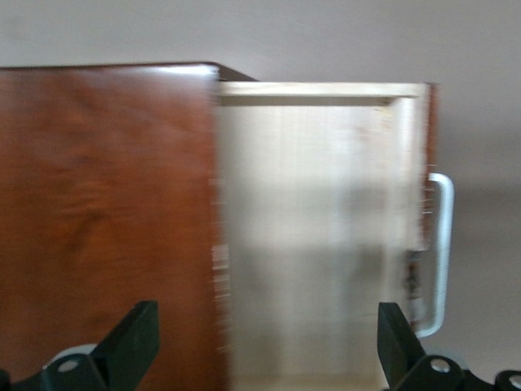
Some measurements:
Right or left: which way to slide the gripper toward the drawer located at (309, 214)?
Right.
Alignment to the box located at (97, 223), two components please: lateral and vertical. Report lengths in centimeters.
14.7 centimeters left, 0.7 centimeters up.
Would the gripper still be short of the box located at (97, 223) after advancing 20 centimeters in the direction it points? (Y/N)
N.
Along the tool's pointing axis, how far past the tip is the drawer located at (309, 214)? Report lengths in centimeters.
Roughly 21.8 centimeters.
